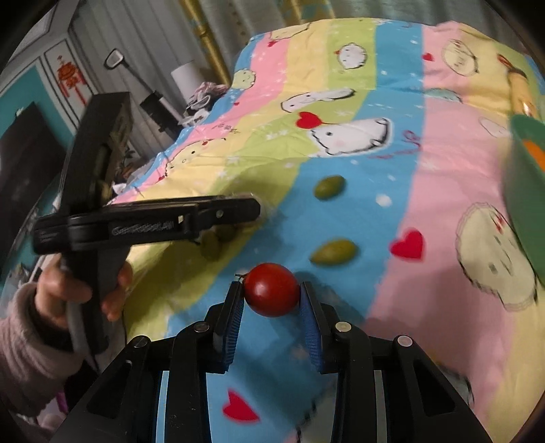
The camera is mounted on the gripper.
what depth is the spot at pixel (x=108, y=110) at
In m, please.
0.082
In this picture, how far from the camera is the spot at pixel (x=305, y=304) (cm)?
10.4
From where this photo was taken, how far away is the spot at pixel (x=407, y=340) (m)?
0.064
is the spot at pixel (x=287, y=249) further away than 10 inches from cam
No.
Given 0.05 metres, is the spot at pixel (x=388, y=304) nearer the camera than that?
No.
